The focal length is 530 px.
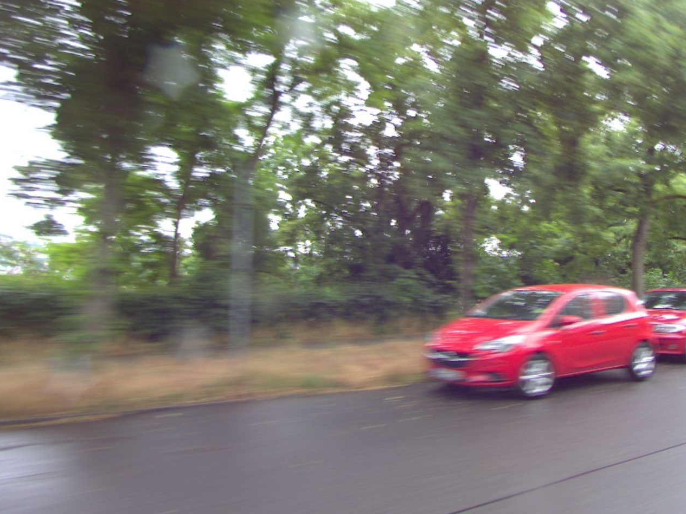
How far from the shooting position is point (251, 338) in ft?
38.1

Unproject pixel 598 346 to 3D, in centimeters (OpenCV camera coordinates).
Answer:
(375, 127, 780)

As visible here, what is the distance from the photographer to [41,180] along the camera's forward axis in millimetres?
8526

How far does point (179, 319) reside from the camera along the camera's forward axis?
36.2ft

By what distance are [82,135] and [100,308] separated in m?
3.18

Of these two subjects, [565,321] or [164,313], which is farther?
[164,313]

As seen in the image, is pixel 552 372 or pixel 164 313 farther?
pixel 164 313

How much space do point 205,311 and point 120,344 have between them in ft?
5.92

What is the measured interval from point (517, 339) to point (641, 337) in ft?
9.34

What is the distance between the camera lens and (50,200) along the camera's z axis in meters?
8.60

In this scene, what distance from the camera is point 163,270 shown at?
54.6 ft

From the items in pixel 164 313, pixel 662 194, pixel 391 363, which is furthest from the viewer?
pixel 662 194

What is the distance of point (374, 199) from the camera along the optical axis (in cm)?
1902

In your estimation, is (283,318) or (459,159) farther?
(283,318)

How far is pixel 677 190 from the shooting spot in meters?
15.9

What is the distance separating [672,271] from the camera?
3162 cm

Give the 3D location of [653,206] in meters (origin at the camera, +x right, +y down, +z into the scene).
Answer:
(9.14, -1.42, 15.74)

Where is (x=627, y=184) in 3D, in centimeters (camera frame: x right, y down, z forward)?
(675, -163, 1268)

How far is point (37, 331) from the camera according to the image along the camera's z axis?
9801 millimetres

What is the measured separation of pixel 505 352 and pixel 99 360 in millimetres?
5339

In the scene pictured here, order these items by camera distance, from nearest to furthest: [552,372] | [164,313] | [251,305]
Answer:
[552,372] < [164,313] < [251,305]

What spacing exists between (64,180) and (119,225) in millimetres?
2313

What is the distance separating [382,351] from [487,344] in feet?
7.78
